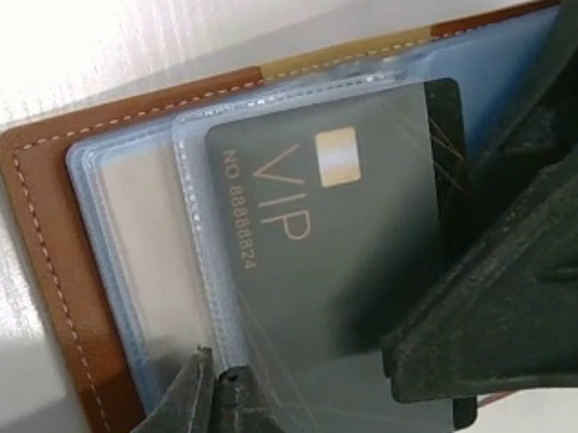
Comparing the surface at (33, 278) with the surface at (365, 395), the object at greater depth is the surface at (365, 395).
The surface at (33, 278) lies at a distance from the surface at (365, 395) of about 7.7 cm.
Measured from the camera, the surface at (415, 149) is 15.1 cm away.
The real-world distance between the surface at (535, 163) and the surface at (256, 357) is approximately 7.3 cm.
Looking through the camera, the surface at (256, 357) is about 15.1 cm away.
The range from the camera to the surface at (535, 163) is 15.7 cm.
